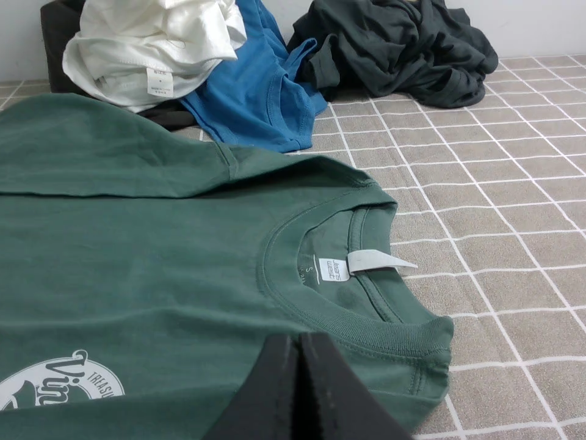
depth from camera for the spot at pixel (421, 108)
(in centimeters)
63.2 centimeters
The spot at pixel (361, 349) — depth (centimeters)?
32.4 centimeters
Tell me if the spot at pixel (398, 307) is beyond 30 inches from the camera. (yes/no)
No
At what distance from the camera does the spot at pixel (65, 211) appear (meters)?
0.428 meters
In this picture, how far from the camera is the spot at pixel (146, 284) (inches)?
14.8 inches
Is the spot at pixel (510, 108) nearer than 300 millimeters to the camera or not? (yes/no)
No
